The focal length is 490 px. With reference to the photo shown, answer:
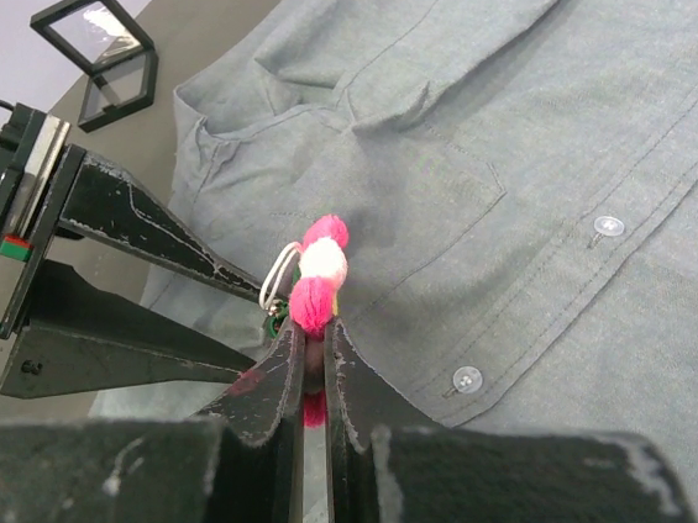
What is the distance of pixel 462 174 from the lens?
25.4 centimetres

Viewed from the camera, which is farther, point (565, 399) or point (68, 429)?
point (565, 399)

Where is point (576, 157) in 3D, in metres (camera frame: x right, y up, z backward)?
(0.110, 0.050, -0.236)

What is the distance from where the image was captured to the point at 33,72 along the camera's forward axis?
18.67 inches

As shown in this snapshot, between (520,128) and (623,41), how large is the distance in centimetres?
7.8

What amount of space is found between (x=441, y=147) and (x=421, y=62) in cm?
7.3

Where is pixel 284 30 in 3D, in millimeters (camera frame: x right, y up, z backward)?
(-44, 160, -331)

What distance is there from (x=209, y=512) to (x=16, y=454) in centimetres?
1.4

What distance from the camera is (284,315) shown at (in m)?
0.166

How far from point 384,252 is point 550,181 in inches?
3.38

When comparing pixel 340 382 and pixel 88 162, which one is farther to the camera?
pixel 88 162

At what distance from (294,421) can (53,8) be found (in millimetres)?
443

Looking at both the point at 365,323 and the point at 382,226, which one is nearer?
the point at 365,323

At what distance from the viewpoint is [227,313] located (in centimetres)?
23.3

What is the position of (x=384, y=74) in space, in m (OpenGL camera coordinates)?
(0.023, 0.119, -0.308)

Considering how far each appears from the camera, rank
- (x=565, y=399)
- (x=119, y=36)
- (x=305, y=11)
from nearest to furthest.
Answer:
(x=565, y=399)
(x=305, y=11)
(x=119, y=36)

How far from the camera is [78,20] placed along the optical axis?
0.392 meters

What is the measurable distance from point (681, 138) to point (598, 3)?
0.375ft

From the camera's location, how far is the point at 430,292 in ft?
0.735

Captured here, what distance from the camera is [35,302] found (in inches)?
6.12

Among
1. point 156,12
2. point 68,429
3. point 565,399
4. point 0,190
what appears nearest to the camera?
point 68,429

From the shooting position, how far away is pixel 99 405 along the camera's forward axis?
23.5 cm

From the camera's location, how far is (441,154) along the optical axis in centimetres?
26.4
